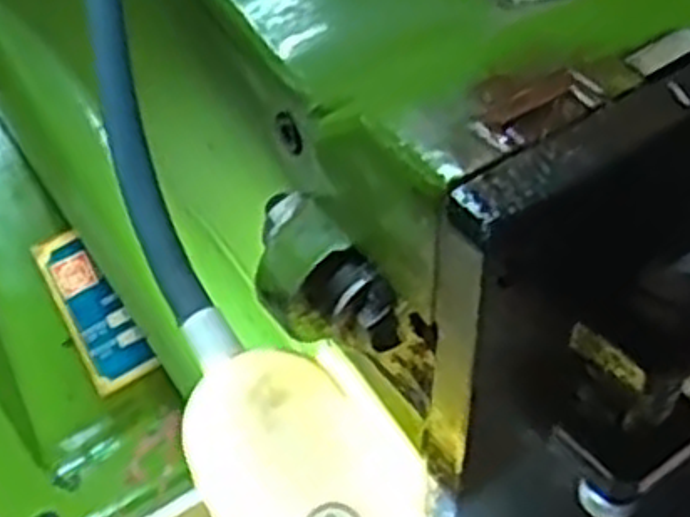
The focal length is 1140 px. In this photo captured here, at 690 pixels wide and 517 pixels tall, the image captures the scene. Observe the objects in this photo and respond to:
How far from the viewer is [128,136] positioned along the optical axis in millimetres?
243

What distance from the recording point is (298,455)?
22.2 cm

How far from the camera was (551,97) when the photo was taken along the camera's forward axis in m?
0.19

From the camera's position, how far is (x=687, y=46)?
0.20 meters

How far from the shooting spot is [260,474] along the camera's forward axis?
221 mm

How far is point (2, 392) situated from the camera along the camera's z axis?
0.55 metres

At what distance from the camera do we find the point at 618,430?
0.762 ft

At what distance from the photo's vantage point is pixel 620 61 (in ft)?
0.65

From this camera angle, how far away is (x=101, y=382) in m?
0.51
